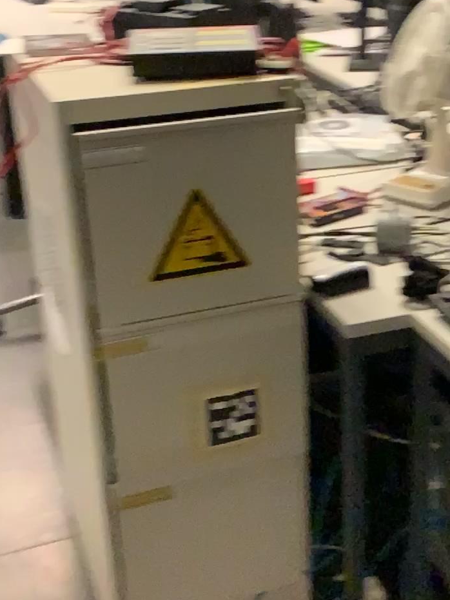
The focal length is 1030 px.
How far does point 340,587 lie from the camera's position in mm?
2193

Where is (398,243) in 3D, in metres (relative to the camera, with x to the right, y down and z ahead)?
(0.34, -0.11, 2.01)

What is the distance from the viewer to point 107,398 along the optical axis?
69.6 inches

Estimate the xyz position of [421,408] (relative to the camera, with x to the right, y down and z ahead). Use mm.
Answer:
(373, 205, 1929)

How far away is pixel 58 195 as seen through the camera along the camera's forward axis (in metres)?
1.68

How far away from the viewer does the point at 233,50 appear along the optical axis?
174cm

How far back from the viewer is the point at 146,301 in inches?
68.2

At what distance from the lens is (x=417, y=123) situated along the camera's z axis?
7.02 ft

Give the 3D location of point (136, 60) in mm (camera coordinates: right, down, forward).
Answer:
(-148, -403, 1732)

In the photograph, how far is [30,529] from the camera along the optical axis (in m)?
2.47

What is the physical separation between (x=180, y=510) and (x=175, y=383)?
287 millimetres

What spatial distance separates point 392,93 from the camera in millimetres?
2175

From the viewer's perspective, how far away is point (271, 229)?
5.78 feet
